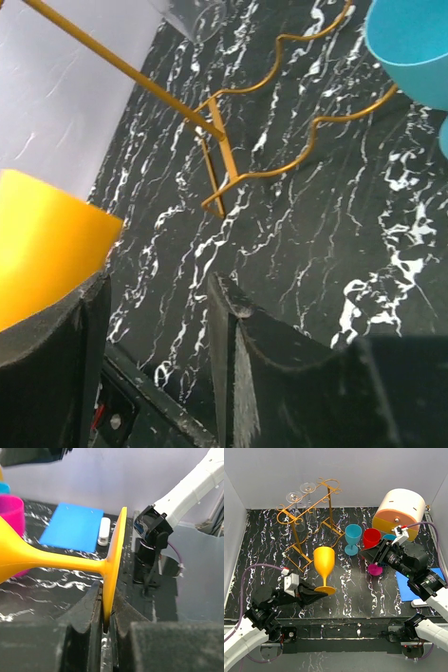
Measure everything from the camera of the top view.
[request] Forward distance along the gripper's axis, fingertips to the yellow bowl at [31, 247]?
Options: 33 millimeters | 61 millimeters
[reply] 61 millimeters
[request] How big is the sideways gap from the hand to the yellow bowl at [31, 247], and which way?
Options: 74 millimeters to the left | 74 millimeters to the right
[reply] 74 millimeters to the left
